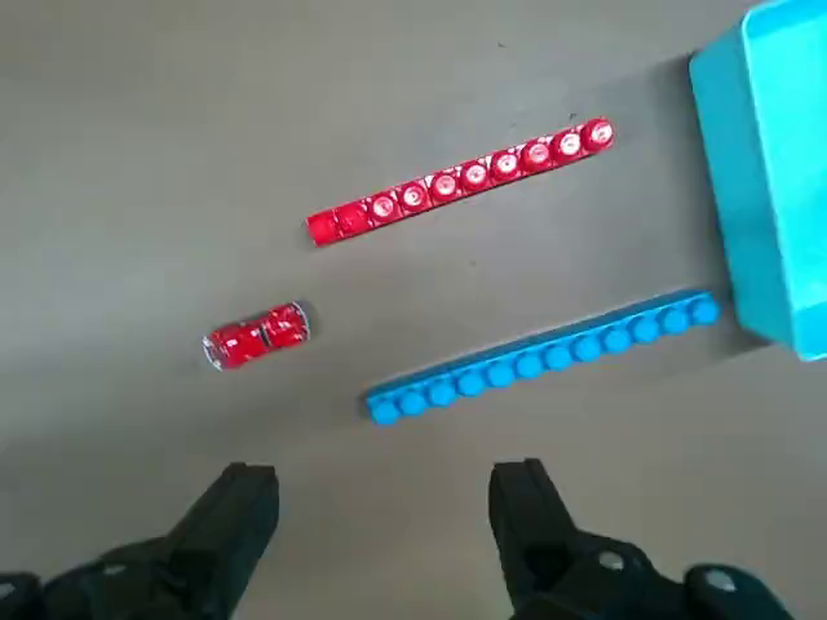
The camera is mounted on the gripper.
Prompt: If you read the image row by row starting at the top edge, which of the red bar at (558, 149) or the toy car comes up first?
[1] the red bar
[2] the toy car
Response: 1

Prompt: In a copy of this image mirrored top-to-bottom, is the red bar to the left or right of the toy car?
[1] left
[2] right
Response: 2

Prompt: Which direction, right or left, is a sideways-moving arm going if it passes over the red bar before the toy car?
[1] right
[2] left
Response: 2

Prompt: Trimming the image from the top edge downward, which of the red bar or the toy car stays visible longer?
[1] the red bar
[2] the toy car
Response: 2

